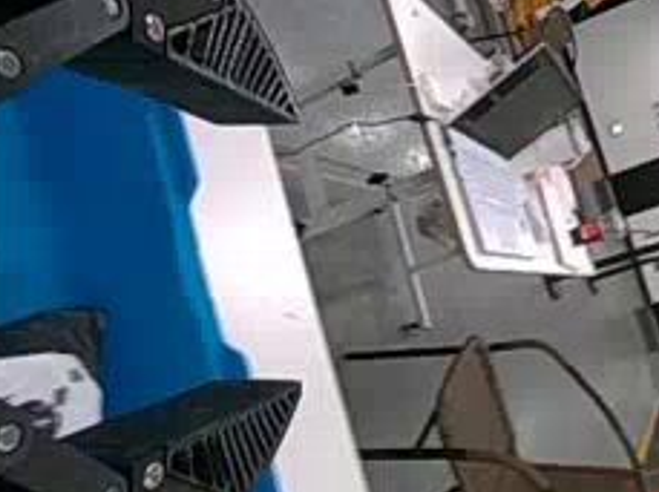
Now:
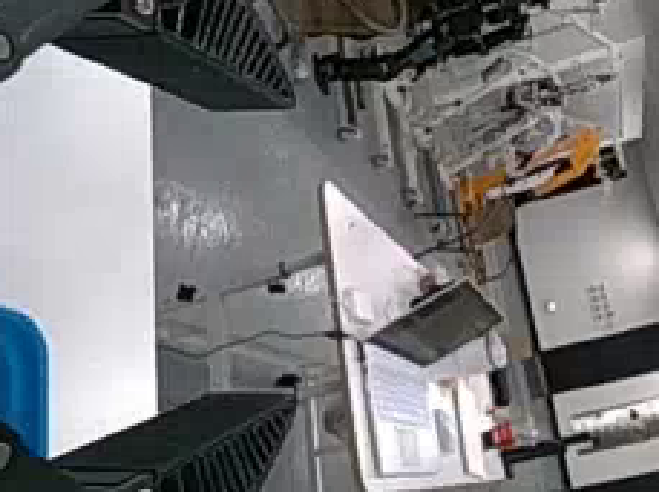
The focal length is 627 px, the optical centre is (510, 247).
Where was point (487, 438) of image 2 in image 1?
[575, 235]
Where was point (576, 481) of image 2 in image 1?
[657, 296]
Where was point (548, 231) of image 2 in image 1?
[607, 48]
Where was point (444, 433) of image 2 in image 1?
[535, 223]
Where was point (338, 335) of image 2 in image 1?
[421, 118]
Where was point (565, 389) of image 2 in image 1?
[638, 210]
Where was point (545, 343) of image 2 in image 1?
[613, 167]
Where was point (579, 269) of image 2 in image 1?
[643, 85]
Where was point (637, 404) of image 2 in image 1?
out of view
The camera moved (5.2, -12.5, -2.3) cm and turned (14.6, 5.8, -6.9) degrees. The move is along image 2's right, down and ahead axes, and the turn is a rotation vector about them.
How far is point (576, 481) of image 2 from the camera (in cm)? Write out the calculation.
Same point in image 1: (657, 296)
Lens distortion: small
Without the rotation = (657, 296) rotated by (-14.6, -5.8, 6.9) degrees = (581, 476)
Shift in x = 581 − 576 = 5 px, too small to triangulate
Depth by eye ≈ 861.1 cm
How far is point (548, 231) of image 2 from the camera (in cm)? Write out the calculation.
Same point in image 1: (607, 48)
Lens distortion: small
Without the rotation = (607, 48) rotated by (-14.6, -5.8, 6.9) degrees = (552, 224)
Shift in y = 224 − 231 = -7 px, too small to triangulate
Depth by eye ≈ 834.9 cm
